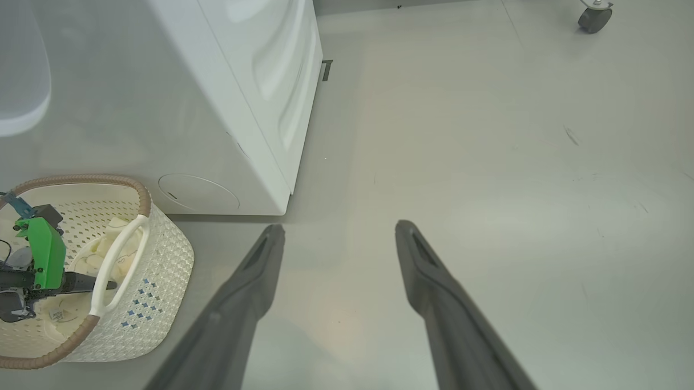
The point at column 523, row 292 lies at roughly thirty-six centimetres from the camera.
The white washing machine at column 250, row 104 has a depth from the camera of thirty-one centimetres.
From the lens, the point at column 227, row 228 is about forty-six centimetres away.
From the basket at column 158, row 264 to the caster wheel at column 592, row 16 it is ninety-five centimetres.
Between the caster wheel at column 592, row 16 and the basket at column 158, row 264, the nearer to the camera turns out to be the basket.
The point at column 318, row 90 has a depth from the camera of sixty-three centimetres.
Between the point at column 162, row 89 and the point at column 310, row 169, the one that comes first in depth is the point at column 162, row 89.
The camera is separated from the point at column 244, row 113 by thirty centimetres.
